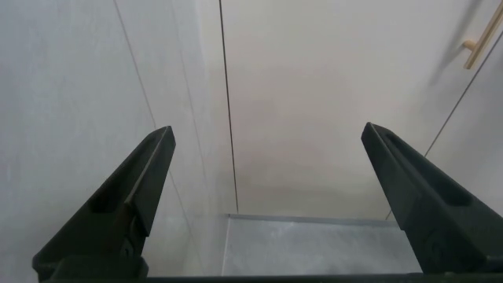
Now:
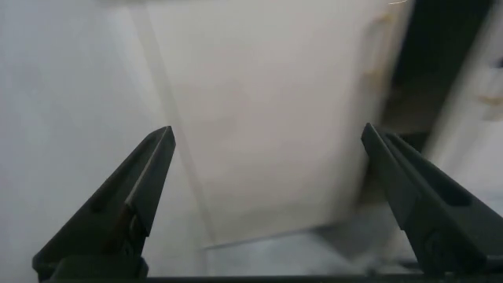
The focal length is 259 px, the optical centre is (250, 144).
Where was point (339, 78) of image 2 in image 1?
[429, 42]
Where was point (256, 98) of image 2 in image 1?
[325, 49]
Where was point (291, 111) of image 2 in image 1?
[360, 75]
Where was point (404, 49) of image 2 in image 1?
out of view
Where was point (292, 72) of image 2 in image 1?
[376, 23]
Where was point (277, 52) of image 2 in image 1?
out of view
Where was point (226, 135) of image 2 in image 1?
[280, 89]
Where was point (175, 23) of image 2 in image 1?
out of view
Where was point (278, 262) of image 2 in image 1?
[299, 248]
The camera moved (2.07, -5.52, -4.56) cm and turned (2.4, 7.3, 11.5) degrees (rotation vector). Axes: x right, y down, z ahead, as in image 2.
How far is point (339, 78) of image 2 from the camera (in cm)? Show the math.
In image 1: (429, 42)
Lens distortion: small
Corrected for the turn = (429, 42) rotated by (-2.4, -7.3, -11.5) degrees = (362, 33)
Parallax in y = 33 − 78 = -45 px
Pixels from centre = 33 − 144 = -111 px
Depth = (focal length × move down − pixels from centre × move ahead) ÷ parallax = (259 × (-5.52) − (-111) × (-4.56)) ÷ (-45) = (-1429.68 − 506.16) ÷ (-45) = -1935.84 ÷ (-45) = 43.0 cm
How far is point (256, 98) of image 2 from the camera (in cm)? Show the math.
In image 1: (325, 49)
Lens distortion: small
Corrected for the turn = (325, 49) rotated by (-2.4, -7.3, -11.5) degrees = (271, 54)
Parallax in y = 54 − 98 = -44 px
Pixels from centre = 54 − 144 = -90 px
Depth = (focal length × move down − pixels from centre × move ahead) ÷ parallax = (259 × (-5.52) − (-90) × (-4.56)) ÷ (-44) = (-1429.68 − 410.4) ÷ (-44) = -1840.08 ÷ (-44) = 41.8 cm
